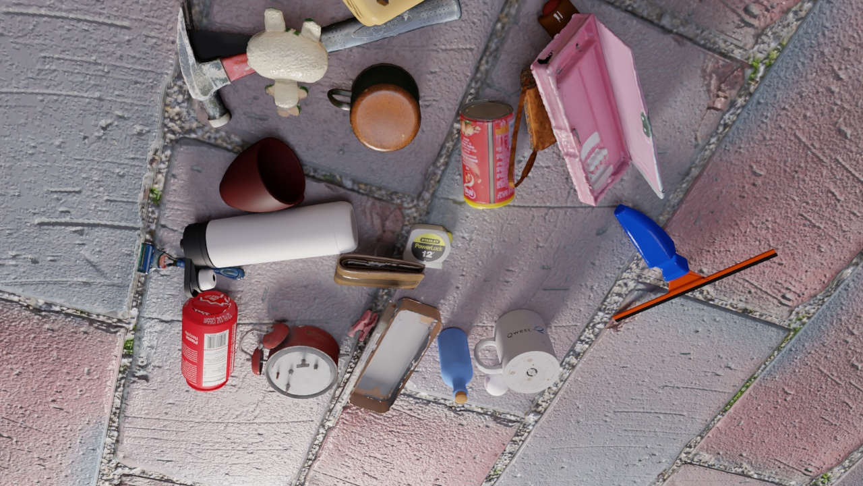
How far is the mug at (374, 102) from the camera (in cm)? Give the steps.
Edges: (362, 70), (406, 145)
True size parallel to the image plane ≈ 10.2 cm
Size in pixels = √((406 − 362)² + (145 − 70)²) = 87 px
Focal length ≈ 620 px
Distance from the camera = focal length × true size / size in pixels = 620 × 10.2 / 87 = 72.7 cm
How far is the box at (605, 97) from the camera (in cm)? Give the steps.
Edges: (573, 16), (615, 182)
True size parallel to the image plane ≈ 19.5 cm
Size in pixels = √((615 − 573)² + (182 − 16)²) = 171 px
Distance from the camera = focal length × true size / size in pixels = 620 × 19.5 / 171 = 70.7 cm
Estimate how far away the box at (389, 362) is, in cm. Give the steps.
Edges: (422, 303), (362, 408)
True size parallel to the image plane ≈ 18.4 cm
Size in pixels = √((422 − 362)² + (408 − 303)²) = 121 px
Distance from the camera = focal length × true size / size in pixels = 620 × 18.4 / 121 = 94.3 cm
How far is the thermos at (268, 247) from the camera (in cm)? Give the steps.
Edges: (185, 261), (354, 215)
True size parallel to the image plane ≈ 23.2 cm
Size in pixels = √((354 − 185)² + (261 − 215)²) = 175 px
Distance from the camera = focal length × true size / size in pixels = 620 × 23.2 / 175 = 82.2 cm
